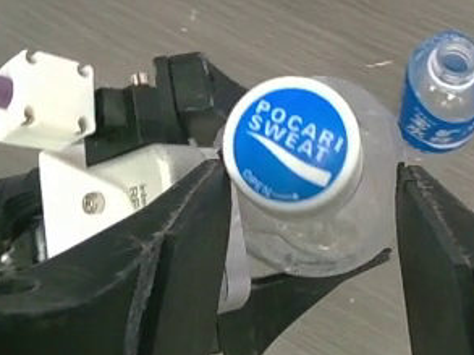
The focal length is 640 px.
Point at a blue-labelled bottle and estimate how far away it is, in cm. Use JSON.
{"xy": [452, 78], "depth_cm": 38.5}
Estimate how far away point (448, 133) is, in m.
0.417
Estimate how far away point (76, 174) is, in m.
0.157
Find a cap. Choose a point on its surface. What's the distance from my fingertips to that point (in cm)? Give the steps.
Where the fingertips would meet: pixel (307, 178), depth ~ 14.9 cm
Cap: pixel (293, 154), depth ~ 13.4 cm
Ahead = object depth - fingertip depth = 13.4 - 14.9 = -1.5 cm
Right of the fingertips ~ -0.3 cm
Down from the fingertips ~ -0.7 cm
Distance = sqrt(ahead**2 + right**2 + down**2) = sqrt((-1.5)**2 + (-0.3)**2 + (-0.7)**2) = 1.7 cm
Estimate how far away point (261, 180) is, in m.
0.135
